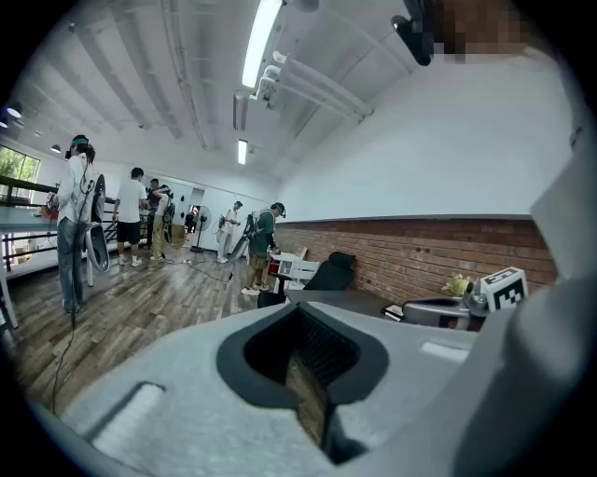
How far is the spot at 381,219 from where the picture was taken?
1.20 m
Along the viewing direction, how far away is the spot at 207,255?
3.68 m
What's the distance from my viewpoint to the spot at 278,294?
1.37 m
Which is closer to the camera if you compare the spot at 336,150 and the spot at 177,227?
The spot at 336,150
Looking at this photo, what's the depth of the spot at 196,271?
2.41 m
What's the distance to the spot at 365,290 from the camera position?
1.18 m
